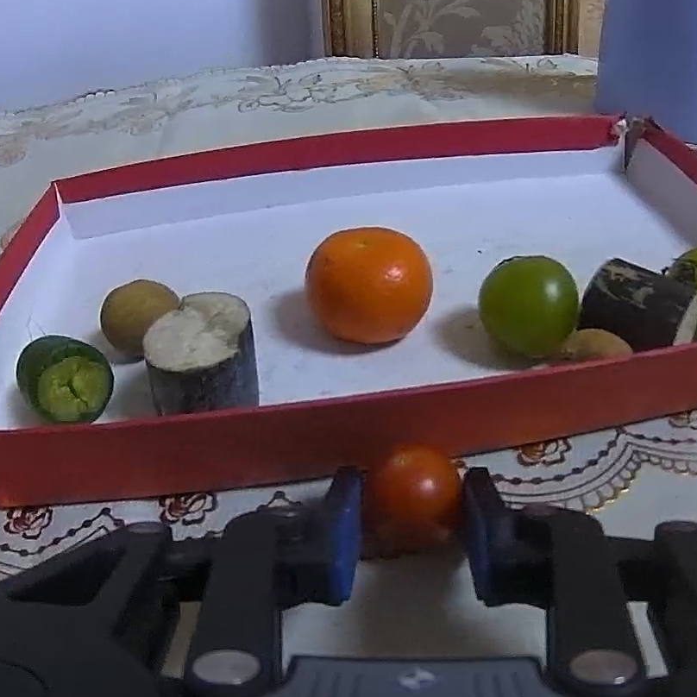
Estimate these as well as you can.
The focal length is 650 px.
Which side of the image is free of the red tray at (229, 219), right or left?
right
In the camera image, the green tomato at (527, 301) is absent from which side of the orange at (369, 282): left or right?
left
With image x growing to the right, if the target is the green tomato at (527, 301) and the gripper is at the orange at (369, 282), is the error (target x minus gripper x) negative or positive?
positive
